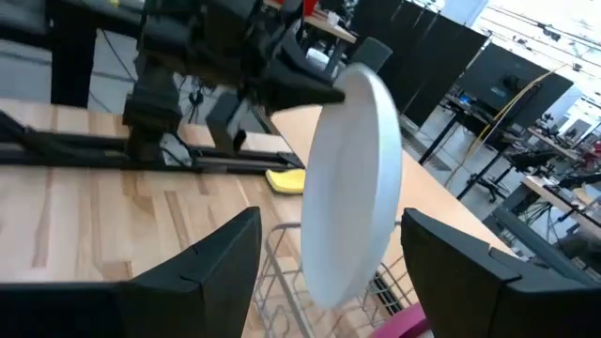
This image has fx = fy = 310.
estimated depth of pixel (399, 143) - 7in
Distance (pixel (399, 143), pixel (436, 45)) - 202in
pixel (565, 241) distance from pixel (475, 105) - 51in
